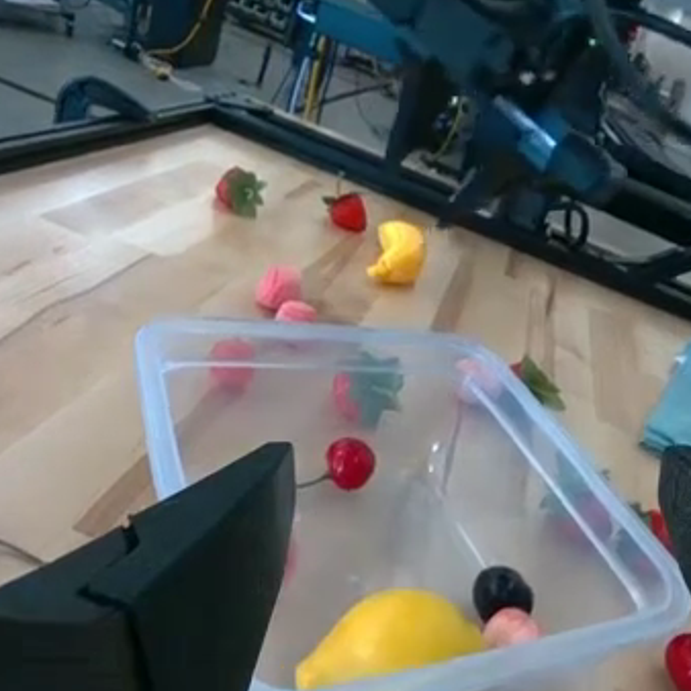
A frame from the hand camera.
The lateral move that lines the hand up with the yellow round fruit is 1.6 centimeters left.
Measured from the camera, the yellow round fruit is 20.7 centimeters away.
